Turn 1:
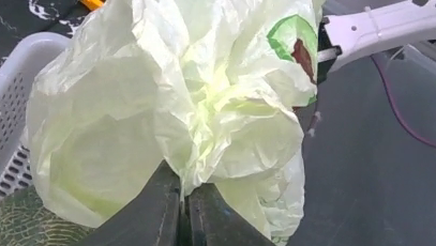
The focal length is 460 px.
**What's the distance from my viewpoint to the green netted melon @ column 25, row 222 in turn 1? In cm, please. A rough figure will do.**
roughly 36 centimeters

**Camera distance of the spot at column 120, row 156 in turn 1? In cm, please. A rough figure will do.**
roughly 15 centimeters

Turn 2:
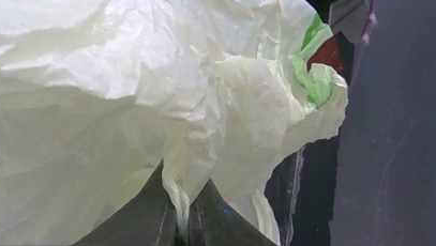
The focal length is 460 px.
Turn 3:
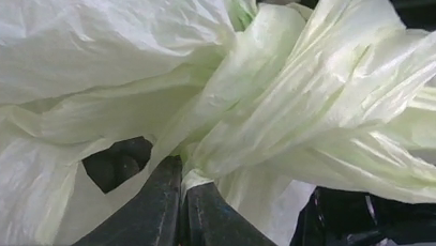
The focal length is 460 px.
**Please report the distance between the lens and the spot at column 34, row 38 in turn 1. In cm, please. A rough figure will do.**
roughly 44 centimeters

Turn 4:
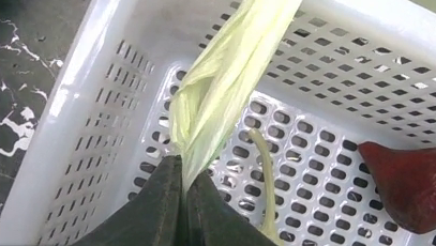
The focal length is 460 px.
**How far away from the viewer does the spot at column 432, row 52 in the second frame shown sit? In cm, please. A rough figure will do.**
roughly 70 centimeters

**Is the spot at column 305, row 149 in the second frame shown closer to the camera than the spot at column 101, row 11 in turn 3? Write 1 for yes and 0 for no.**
0

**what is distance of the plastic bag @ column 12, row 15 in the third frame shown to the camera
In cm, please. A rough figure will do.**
roughly 12 centimeters

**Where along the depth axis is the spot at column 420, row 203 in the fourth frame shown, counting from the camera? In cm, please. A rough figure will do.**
roughly 26 centimeters

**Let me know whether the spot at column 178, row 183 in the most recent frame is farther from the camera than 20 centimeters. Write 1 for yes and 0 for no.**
0

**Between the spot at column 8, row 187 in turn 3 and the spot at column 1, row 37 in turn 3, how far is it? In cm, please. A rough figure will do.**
roughly 5 centimeters

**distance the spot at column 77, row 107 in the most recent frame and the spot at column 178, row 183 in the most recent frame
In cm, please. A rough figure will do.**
roughly 6 centimeters

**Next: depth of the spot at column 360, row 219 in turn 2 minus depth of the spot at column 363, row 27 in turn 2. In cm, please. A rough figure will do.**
roughly -9 centimeters

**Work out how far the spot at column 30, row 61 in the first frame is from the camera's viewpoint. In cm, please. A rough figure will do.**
roughly 45 centimeters

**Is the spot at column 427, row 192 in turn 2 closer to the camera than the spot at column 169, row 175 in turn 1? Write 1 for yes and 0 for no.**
0

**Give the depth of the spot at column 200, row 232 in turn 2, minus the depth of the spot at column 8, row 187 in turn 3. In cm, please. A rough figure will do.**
-6 centimeters

